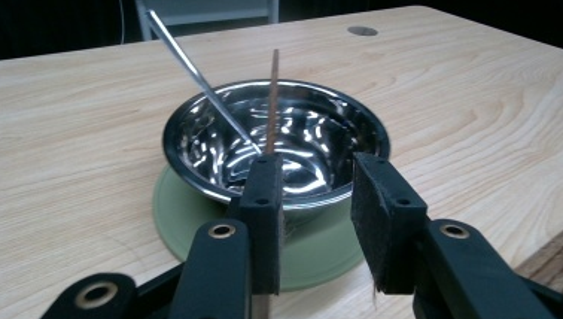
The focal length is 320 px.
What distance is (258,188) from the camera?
0.083 metres

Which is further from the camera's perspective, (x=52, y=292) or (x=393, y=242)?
(x=52, y=292)

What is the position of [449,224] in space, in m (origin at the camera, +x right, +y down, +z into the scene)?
(0.037, 0.014, 0.071)

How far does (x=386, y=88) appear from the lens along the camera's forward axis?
36.8 centimetres

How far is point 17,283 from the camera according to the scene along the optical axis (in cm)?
16.8

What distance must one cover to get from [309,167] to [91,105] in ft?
0.725

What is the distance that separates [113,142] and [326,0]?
6.577ft

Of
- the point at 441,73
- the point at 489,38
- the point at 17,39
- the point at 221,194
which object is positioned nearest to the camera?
the point at 221,194

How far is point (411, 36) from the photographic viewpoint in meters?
0.517

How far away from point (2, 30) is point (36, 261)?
182.8 cm

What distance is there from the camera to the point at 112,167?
0.241m

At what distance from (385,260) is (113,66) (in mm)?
389

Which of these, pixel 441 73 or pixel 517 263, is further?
pixel 441 73

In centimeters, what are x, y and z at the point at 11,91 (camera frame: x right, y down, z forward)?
(-26.2, -6.6, 31.6)

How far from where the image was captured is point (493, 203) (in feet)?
0.761

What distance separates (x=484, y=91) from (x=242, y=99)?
302 mm

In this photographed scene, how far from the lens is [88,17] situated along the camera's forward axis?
1.608 m

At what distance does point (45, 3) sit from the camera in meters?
1.497

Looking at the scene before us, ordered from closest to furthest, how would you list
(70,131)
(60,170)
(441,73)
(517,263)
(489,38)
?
1. (517,263)
2. (60,170)
3. (70,131)
4. (441,73)
5. (489,38)

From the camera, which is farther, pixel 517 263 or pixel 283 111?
pixel 283 111

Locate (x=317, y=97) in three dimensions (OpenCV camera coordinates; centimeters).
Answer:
(2.8, -4.7, 24.5)

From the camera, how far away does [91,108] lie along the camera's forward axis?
30.2 cm

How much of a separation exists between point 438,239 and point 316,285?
0.122 meters
